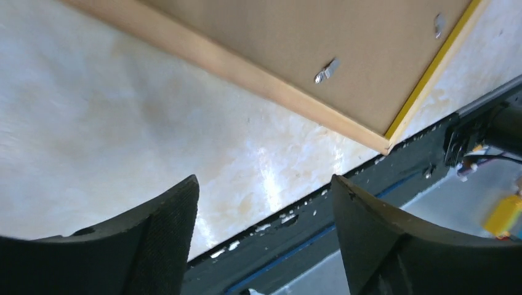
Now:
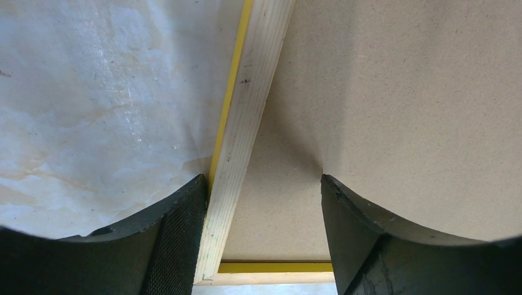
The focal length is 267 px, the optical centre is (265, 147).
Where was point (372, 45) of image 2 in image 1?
out of view
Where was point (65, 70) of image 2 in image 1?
out of view
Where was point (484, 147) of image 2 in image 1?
out of view
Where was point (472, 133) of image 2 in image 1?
out of view
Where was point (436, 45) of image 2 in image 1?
out of view
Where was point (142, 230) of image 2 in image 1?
on the gripper
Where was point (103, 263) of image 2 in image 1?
on the gripper
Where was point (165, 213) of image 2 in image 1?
on the gripper
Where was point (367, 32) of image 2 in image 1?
out of view
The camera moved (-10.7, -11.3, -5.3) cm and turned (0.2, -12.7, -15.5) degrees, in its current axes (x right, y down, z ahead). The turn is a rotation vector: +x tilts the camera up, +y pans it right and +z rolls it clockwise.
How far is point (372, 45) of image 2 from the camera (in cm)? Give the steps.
Match in image 1: out of view, so can't triangulate
Depth ≈ 12.4 cm
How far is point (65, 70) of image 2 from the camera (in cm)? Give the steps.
Match in image 1: out of view, so can't triangulate
Depth ≈ 10.9 cm
